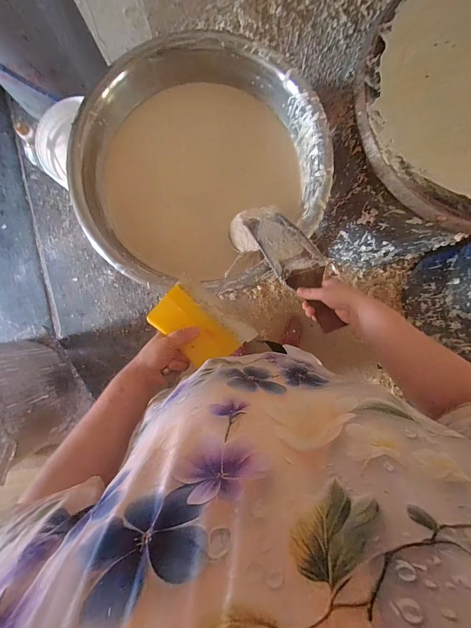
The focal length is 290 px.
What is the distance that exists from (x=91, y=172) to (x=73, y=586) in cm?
71.6

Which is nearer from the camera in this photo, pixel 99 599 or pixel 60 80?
pixel 99 599

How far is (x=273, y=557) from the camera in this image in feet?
0.513

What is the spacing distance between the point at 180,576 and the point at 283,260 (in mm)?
489

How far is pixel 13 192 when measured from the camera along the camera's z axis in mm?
1208

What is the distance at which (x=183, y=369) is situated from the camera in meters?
0.452

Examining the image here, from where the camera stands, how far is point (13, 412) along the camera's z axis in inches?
32.22

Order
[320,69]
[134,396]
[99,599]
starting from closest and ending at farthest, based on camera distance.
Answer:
1. [99,599]
2. [134,396]
3. [320,69]

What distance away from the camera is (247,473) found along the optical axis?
20.1 centimetres

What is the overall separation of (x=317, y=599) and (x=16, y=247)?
1.538 m

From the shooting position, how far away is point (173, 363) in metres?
0.441

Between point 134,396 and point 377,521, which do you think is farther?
point 134,396

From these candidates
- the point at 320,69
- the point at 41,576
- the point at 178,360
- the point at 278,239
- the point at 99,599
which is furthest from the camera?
the point at 320,69

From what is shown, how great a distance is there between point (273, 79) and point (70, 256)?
3.479 ft

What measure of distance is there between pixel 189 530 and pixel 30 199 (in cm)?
147.5

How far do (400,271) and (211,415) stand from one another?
4.207 feet

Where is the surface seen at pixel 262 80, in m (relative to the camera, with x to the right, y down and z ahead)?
(0.062, -0.546, 0.667)

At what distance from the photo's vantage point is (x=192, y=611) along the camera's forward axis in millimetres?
138

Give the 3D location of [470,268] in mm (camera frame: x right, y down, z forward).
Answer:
(747, -144, 909)

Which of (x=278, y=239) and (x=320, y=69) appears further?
(x=320, y=69)

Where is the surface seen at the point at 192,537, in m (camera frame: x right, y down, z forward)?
(-0.025, 0.131, 0.167)

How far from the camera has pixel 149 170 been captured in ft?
2.485

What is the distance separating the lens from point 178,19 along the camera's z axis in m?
0.777
